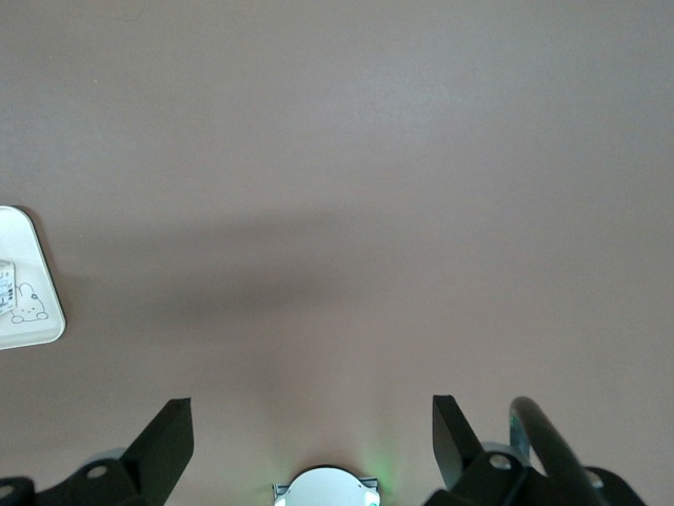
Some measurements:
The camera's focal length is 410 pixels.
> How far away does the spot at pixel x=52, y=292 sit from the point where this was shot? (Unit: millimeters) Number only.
627
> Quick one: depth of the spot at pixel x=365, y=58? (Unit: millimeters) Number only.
546
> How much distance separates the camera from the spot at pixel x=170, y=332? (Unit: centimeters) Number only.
65.3
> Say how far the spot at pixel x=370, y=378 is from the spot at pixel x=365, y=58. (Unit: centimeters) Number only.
48.5
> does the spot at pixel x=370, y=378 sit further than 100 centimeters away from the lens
No.
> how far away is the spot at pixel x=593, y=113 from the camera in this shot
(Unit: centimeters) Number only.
56.2
